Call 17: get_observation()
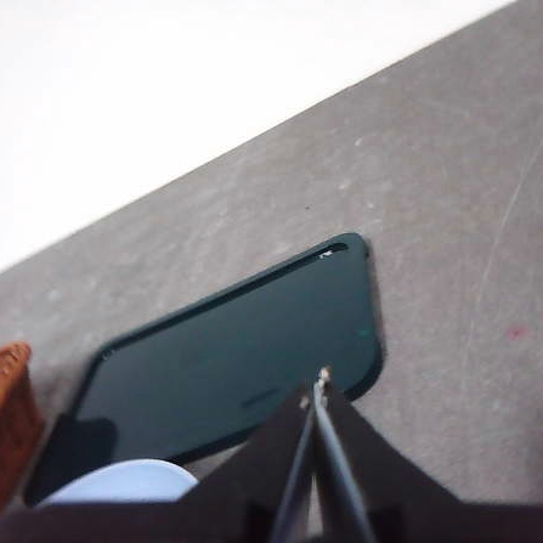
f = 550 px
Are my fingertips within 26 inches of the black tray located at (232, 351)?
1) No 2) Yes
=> 2
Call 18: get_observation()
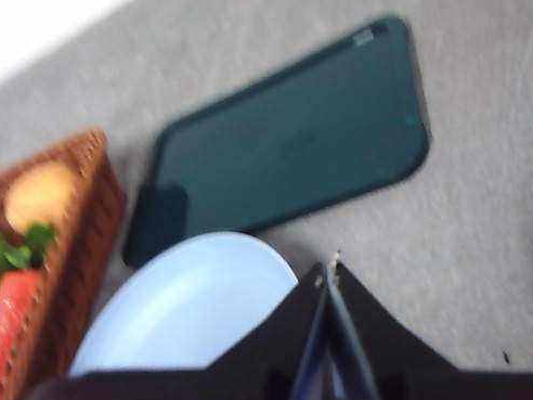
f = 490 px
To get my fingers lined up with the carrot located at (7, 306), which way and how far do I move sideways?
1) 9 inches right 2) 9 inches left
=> 2
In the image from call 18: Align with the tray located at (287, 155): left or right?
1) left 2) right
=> 1
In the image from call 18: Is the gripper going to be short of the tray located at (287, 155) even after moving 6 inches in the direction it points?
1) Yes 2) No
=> 1
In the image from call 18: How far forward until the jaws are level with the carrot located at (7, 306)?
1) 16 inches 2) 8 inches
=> 2
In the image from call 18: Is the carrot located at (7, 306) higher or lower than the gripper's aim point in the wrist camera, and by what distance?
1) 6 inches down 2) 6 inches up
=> 1
